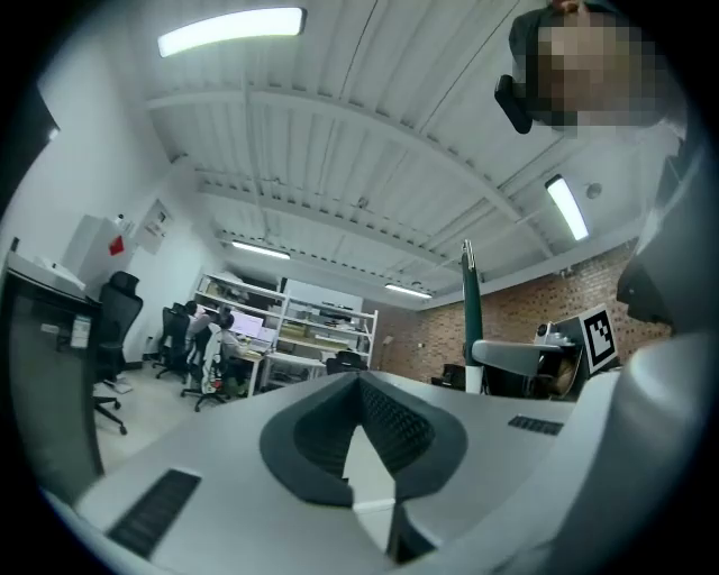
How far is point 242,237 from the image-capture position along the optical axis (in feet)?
18.013

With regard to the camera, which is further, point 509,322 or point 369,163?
point 509,322

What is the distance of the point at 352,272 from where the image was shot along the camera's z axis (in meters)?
6.355

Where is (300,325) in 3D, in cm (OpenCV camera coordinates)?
(-214.7, 139.1, 551.6)

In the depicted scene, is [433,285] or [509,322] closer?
[509,322]

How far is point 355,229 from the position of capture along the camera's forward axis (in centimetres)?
423.6

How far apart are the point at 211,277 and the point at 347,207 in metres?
5.688

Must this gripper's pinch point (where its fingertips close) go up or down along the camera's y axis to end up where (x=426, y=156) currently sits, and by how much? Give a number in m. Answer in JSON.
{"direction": "up", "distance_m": 2.034}

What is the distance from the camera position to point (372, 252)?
5.192 metres

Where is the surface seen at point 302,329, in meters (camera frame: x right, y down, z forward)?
(-2.015, 1.506, 5.366)

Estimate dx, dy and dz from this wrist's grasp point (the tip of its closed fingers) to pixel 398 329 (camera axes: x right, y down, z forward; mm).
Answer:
(1821, 2265, 8318)

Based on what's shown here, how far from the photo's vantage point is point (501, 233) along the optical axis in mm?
3152

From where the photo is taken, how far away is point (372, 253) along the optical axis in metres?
5.260

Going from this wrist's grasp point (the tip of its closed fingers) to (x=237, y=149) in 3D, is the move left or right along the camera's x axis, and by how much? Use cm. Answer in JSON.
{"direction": "left", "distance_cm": 265.3}

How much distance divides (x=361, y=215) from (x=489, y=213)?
2894 mm

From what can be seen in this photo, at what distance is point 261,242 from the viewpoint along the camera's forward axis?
5.613 m

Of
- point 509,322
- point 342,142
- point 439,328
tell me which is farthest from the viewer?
point 439,328

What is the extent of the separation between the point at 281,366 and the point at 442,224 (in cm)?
636.2

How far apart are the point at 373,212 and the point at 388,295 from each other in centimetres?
409.6

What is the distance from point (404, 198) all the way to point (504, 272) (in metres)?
3.970

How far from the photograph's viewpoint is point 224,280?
5.245 metres

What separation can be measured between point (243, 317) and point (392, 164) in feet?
19.086

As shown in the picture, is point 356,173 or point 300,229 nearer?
point 356,173

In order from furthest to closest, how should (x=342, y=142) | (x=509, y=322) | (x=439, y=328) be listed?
(x=439, y=328) → (x=509, y=322) → (x=342, y=142)

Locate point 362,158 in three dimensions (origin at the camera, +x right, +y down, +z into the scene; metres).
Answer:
(-0.010, -2.269, 2.613)

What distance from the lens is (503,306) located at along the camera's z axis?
13.352 ft

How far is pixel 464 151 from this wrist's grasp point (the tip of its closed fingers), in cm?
322.7
